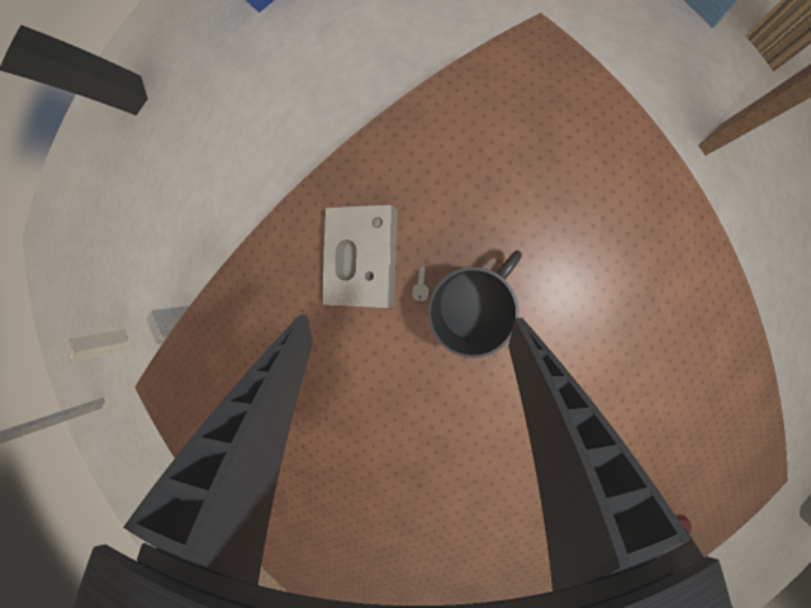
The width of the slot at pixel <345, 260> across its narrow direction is 0.03m.
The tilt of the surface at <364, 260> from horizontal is 0°.
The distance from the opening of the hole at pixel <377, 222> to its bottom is 0.01m.
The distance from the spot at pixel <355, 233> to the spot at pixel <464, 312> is 0.17m.
